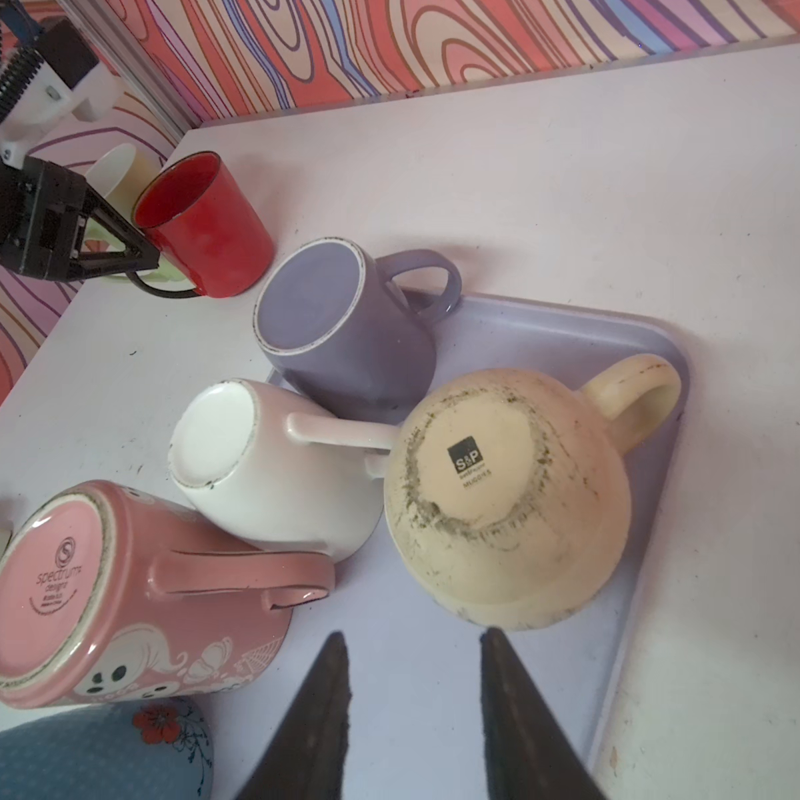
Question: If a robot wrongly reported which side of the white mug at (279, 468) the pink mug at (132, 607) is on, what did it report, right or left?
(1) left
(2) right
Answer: 2

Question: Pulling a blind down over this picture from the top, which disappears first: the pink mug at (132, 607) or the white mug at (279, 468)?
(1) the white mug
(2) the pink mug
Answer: 1

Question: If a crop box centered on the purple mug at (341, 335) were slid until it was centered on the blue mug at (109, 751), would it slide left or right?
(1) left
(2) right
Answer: 1

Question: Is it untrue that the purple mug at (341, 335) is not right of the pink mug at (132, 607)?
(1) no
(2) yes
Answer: 2

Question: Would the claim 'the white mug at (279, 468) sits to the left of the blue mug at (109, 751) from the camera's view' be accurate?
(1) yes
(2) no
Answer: 2

